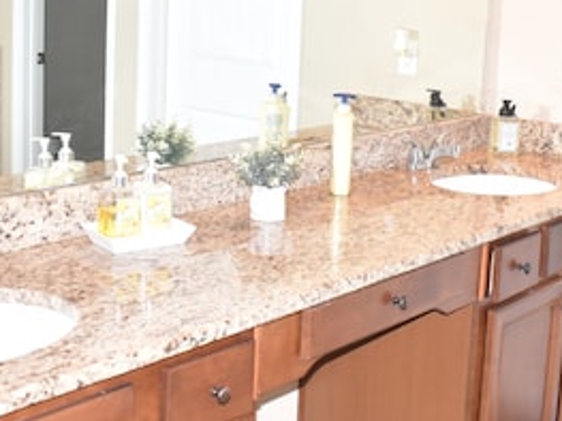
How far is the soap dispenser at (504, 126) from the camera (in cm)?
346.3
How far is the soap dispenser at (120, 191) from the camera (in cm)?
215.2
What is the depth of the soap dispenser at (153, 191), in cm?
221.5
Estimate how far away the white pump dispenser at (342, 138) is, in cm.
276.0
